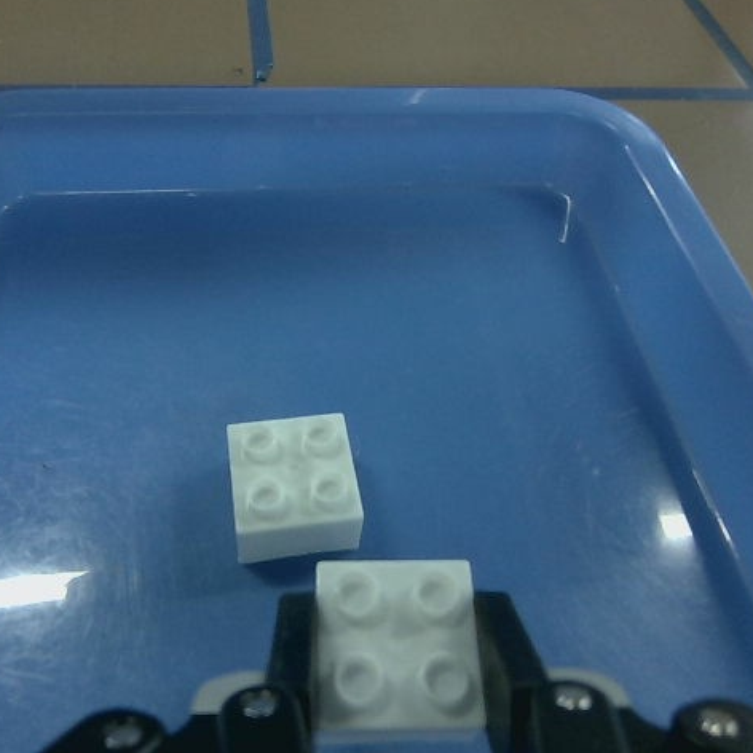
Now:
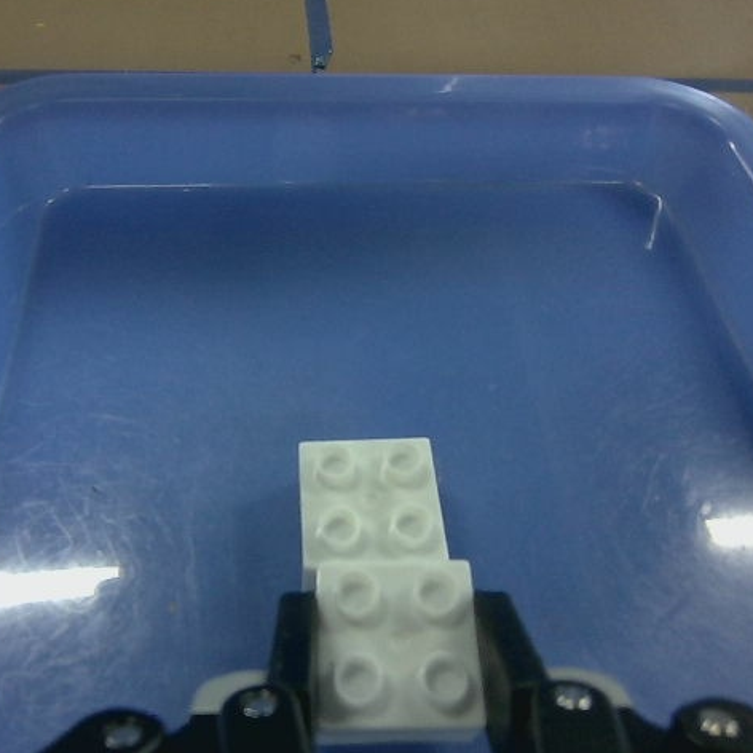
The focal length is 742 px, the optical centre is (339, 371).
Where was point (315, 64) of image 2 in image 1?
[256, 77]
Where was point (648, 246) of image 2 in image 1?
[561, 240]
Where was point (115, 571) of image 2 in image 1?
[65, 542]
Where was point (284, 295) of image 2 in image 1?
[222, 292]
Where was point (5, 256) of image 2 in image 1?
out of view
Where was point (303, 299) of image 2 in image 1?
[240, 294]
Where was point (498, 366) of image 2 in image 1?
[415, 352]
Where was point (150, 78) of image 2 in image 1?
[97, 94]
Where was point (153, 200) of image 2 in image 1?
[102, 205]
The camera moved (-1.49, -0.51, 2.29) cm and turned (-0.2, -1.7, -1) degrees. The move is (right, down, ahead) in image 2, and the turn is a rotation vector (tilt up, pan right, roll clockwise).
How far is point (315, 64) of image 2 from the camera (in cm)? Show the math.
In image 1: (256, 77)
Lens distortion: small
Without the rotation = (256, 77) rotated by (0.2, 1.7, 1) degrees = (283, 74)
Disparity in x = 283 − 315 = -32 px
Pixels from centre = 283 − 339 = -56 px
Depth = (focal length × move right − pixels from centre × move ahead) ÷ disparity = (742 × (-1.49) − (-56) × 2.29) ÷ (-32) = (-1105.58 − (-128.24)) ÷ (-32) = -977.34 ÷ (-32) = 30.5 cm
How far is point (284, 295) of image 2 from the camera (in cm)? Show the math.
In image 1: (222, 292)
Lens distortion: small
Without the rotation = (222, 292) rotated by (0.2, 1.7, 1) degrees = (246, 288)
Disparity in x = 246 − 284 = -38 px
Pixels from centre = 246 − 339 = -93 px
Depth = (focal length × move right − pixels from centre × move ahead) ÷ disparity = (742 × (-1.49) − (-93) × 2.29) ÷ (-38) = (-1105.58 − (-212.97)) ÷ (-38) = -892.61 ÷ (-38) = 23.5 cm
